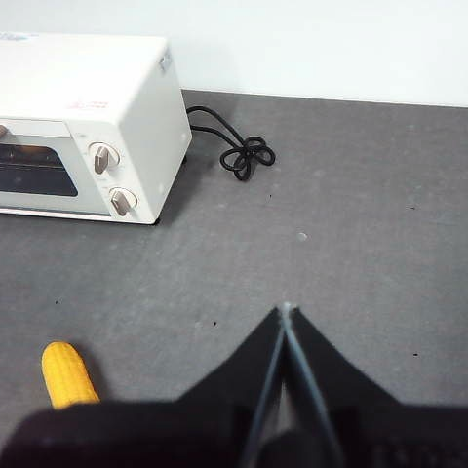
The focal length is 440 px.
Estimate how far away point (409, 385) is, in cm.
50.2
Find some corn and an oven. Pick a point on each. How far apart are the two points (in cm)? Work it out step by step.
Corn: pixel (68, 375), depth ~ 47.6 cm
Oven: pixel (135, 97), depth ~ 53.9 cm
Gap in the image plane ~ 32.3 cm
Depth gap = 53.9 - 47.6 = 6.3 cm
Straight-line distance = sqrt(gap in the image plane**2 + depth gap**2) = sqrt(32.3**2 + 6.3**2) = 32.9 cm
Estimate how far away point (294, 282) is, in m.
0.596
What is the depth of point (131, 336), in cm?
54.5
